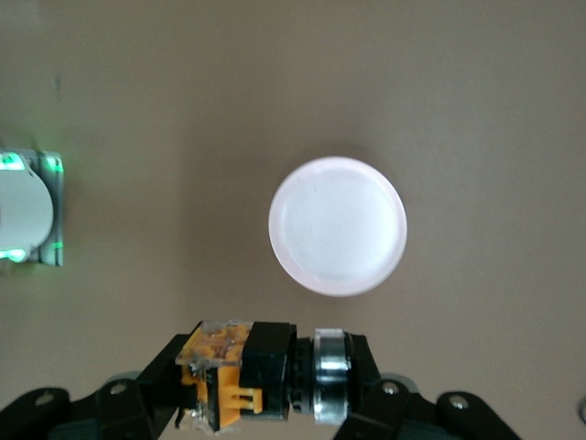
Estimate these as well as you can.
Query: At what distance from the camera does pixel (471, 423) appear?
Result: about 0.094 metres
Query: What's the camera depth reading for pixel (292, 123)?
Result: about 0.494 metres
Query: What's the distance from my viewpoint to pixel (201, 73)?
Result: about 0.517 metres
Query: Depth check: is pixel (91, 195) in front of pixel (514, 248) from the camera's point of view? Write 1 for yes and 0 for no.
Result: 0
